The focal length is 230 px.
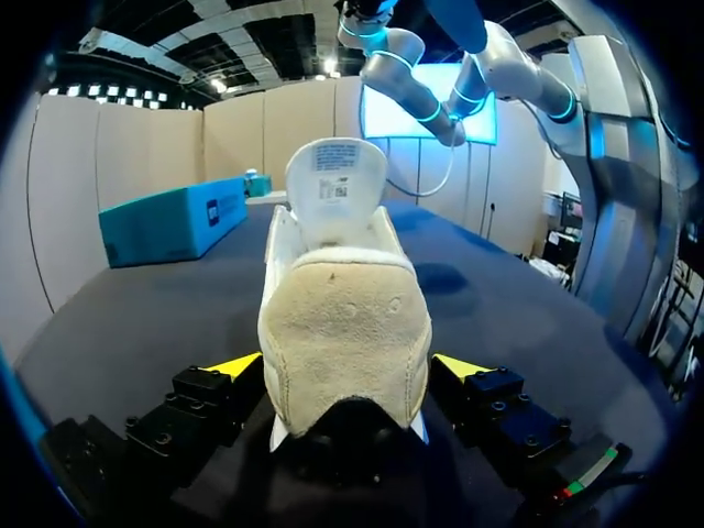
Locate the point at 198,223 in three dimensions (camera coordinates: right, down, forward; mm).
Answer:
(-291, -89, 376)

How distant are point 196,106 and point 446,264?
20.787 feet

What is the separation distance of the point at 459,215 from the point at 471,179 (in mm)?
409

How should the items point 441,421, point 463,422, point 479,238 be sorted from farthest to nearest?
point 479,238, point 441,421, point 463,422

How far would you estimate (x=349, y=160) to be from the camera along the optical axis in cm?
15.7

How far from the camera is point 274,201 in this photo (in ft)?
5.670

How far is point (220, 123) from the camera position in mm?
1970

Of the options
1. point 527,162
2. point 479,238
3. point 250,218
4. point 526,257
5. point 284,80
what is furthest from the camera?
point 284,80

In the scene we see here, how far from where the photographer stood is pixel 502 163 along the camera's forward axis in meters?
1.933

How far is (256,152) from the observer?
2121 millimetres

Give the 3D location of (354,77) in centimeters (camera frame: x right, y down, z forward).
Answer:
(5.3, -188.0, 170.2)

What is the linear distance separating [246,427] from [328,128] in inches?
93.77

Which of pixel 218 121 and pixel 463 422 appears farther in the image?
pixel 218 121

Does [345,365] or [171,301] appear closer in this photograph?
[345,365]

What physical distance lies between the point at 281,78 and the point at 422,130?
4610 mm

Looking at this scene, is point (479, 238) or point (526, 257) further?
point (526, 257)

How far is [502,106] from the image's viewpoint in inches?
64.77

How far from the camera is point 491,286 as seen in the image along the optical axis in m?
0.293

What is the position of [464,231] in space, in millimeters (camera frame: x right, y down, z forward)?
(309, -102, 564)

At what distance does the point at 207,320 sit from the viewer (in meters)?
0.219

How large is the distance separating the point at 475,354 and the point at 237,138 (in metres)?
2.769

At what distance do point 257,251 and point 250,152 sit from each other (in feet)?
7.496

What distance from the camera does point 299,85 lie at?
5.877 feet
